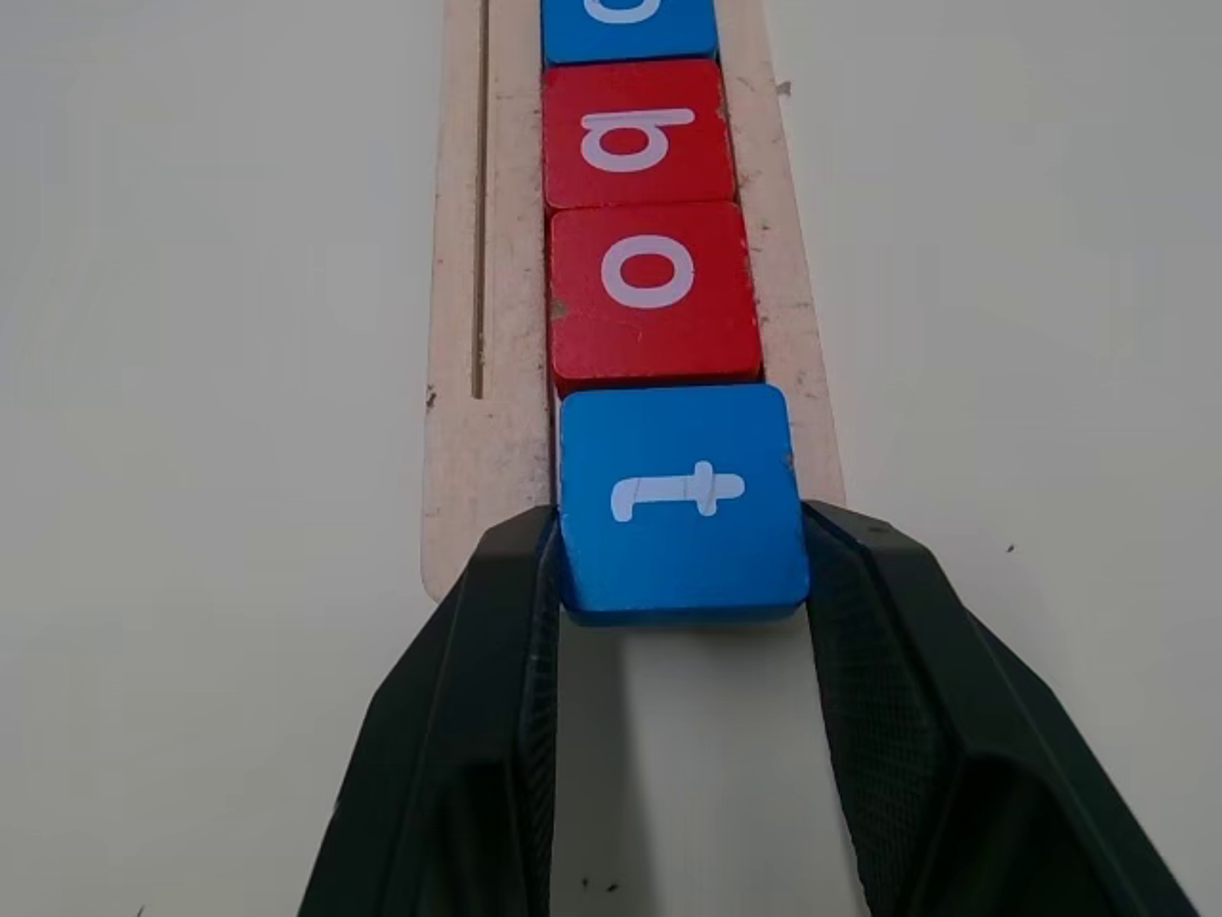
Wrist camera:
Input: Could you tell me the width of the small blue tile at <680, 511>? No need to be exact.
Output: About 3 cm.
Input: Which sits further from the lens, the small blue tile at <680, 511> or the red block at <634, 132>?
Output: The red block.
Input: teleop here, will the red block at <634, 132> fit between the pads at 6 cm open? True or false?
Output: True.
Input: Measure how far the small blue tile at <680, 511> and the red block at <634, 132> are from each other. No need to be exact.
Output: About 7 cm.
